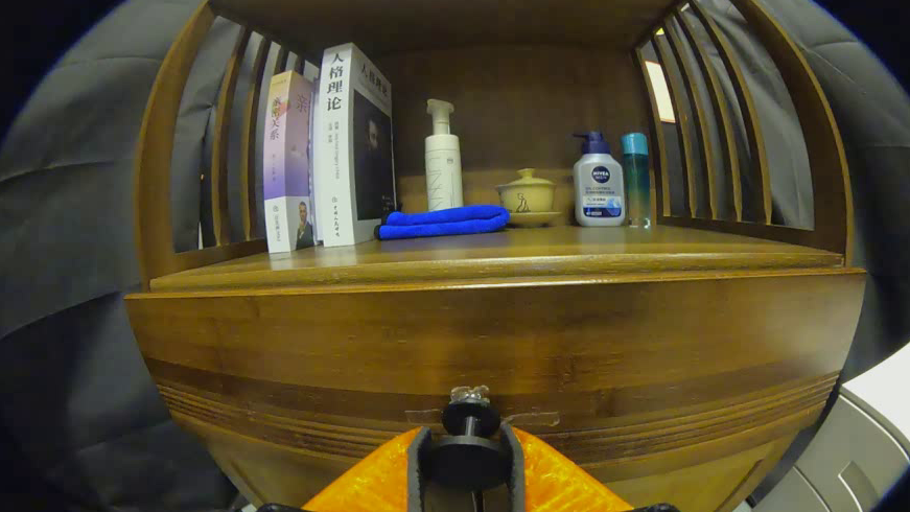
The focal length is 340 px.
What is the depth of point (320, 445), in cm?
18.7
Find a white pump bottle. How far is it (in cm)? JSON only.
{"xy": [439, 144], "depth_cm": 37.3}
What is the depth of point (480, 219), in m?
0.342
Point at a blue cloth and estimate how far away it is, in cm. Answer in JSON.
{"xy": [467, 219], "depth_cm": 34.3}
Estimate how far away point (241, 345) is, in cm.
18.0
